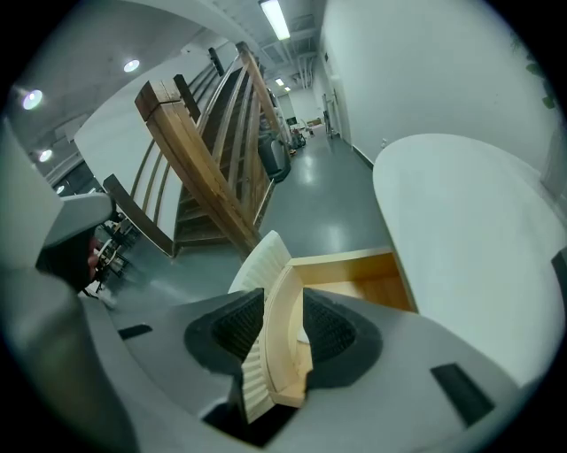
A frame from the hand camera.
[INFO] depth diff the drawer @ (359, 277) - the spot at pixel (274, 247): 35 mm
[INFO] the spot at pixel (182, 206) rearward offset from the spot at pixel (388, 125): 889 mm
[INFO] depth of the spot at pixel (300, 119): 3740 mm
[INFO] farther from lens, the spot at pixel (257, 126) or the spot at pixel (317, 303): the spot at pixel (257, 126)
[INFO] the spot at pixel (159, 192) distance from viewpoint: 1397 mm
